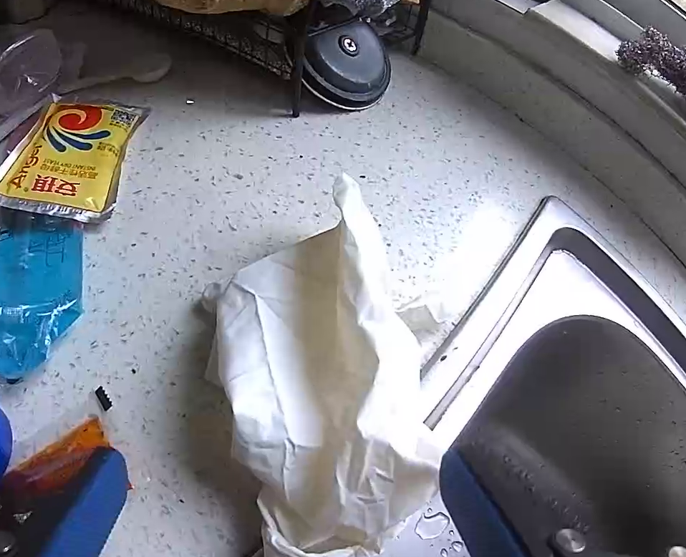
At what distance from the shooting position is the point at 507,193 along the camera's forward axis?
9.78 inches

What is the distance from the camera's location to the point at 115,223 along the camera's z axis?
0.616 feet

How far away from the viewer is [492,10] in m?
0.263

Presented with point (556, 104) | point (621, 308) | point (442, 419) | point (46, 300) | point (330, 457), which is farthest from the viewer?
point (556, 104)

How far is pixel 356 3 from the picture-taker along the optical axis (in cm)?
21.0

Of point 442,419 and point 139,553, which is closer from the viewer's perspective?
point 139,553

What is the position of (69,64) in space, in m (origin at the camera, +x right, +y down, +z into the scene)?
(-0.176, -0.153, 0.229)

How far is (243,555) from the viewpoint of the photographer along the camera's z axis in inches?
4.95

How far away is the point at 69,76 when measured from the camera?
23.4cm

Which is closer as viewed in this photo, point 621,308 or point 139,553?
point 139,553

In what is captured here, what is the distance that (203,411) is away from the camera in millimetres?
151

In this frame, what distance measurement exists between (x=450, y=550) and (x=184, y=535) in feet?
0.327

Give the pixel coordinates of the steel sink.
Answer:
(604, 416)

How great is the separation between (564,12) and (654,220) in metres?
0.168

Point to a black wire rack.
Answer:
(297, 63)

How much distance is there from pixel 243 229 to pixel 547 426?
170mm

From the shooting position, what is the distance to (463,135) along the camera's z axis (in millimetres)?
271

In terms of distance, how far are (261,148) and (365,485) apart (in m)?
0.181

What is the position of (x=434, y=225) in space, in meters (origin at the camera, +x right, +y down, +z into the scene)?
(0.047, -0.028, 0.221)
